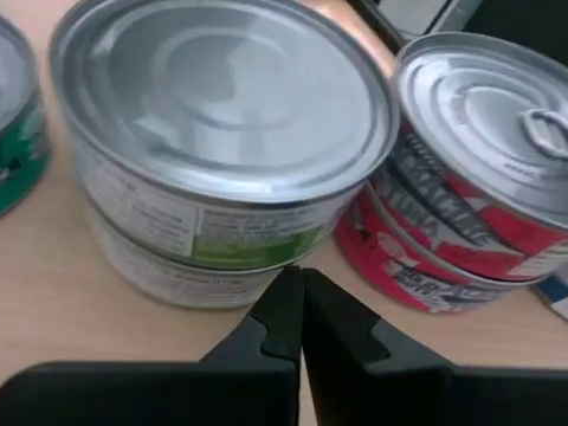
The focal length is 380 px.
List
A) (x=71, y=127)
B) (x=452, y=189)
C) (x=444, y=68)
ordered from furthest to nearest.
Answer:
(x=444, y=68), (x=452, y=189), (x=71, y=127)

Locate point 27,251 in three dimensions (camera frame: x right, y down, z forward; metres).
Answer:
(-0.080, 0.012, 0.115)

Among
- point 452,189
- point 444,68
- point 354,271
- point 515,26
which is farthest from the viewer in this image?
point 515,26

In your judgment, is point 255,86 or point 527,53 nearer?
point 255,86

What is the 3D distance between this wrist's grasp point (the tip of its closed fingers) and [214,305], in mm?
29

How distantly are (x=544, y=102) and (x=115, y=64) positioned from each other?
0.131 meters

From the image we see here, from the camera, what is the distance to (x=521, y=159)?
0.106 meters

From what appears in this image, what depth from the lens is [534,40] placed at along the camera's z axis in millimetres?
1109

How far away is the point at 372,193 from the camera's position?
0.414 ft

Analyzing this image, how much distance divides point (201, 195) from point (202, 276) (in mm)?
33

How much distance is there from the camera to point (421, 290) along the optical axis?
133 mm

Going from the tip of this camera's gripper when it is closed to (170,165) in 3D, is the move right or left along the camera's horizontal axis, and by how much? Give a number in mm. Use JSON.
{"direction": "left", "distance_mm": 28}

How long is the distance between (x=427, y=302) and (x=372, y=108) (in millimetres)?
75

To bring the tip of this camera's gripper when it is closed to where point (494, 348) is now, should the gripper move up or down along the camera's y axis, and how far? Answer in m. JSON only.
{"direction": "down", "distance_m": 0.032}

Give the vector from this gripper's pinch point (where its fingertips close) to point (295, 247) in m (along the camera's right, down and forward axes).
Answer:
(-0.003, -0.010, -0.013)

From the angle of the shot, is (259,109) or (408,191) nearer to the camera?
(259,109)

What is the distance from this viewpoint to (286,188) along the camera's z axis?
0.079 meters

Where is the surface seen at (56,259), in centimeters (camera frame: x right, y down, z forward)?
(-7.2, 1.5, 11.7)

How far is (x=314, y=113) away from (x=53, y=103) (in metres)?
0.111

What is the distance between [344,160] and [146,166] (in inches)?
1.69

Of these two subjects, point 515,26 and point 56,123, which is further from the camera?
point 515,26

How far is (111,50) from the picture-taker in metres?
0.085

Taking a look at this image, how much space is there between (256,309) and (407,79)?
0.083 m

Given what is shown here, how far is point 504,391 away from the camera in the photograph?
1.40 inches

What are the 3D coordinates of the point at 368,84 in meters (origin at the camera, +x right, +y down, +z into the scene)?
(0.022, -0.034, 0.102)

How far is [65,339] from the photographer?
10.6 cm

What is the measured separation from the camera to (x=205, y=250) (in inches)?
3.50
